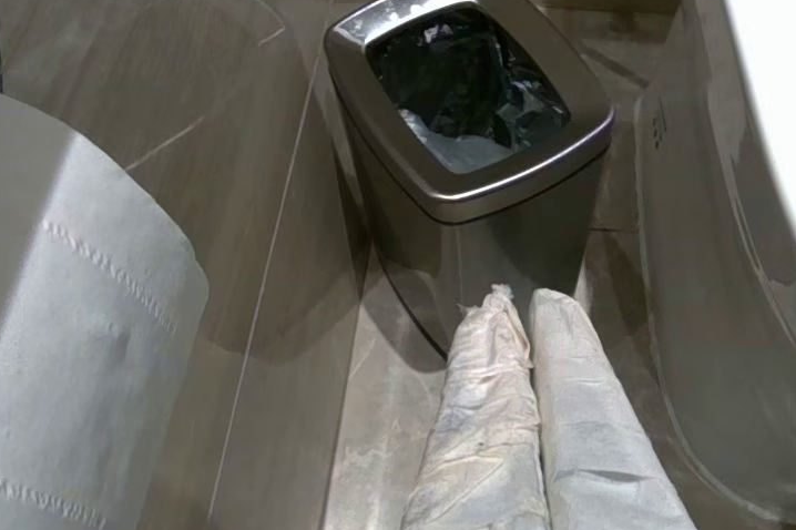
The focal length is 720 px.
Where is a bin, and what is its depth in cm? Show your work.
Location: (476, 106)
Edges: (361, 191), (608, 100)
Apparent span = √((608 - 361)² + (191 - 100)²) = 263 px
Actual span ≈ 22.0 cm
Distance = focal length × actual span / apparent span = 720 × 22.0 / 263 = 60.2 cm
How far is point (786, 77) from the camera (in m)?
0.390
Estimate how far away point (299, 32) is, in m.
0.511
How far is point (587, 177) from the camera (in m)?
0.571
